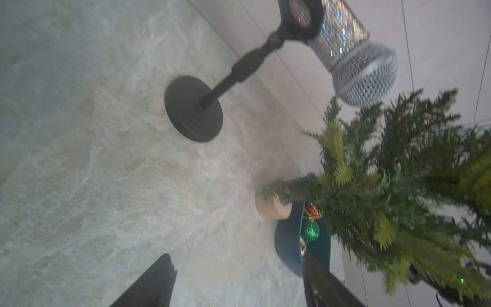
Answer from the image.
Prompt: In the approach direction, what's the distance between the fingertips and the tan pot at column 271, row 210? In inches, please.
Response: Roughly 8.2 in.

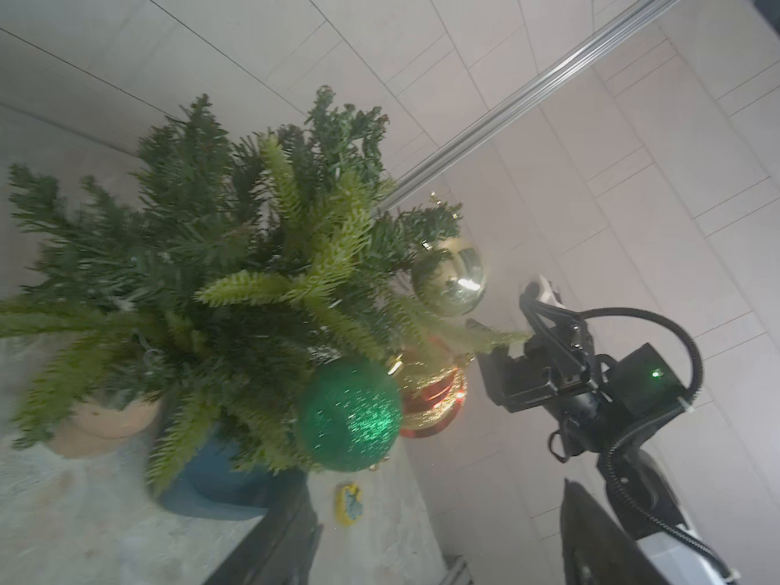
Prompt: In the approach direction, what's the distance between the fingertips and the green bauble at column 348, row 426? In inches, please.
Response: Roughly 2.8 in.

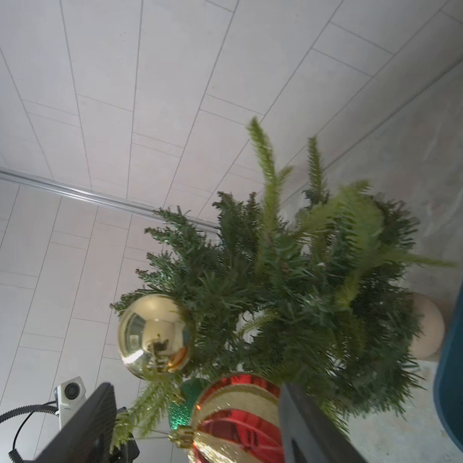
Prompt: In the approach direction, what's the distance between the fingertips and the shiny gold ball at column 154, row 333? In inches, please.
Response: Roughly 2.8 in.

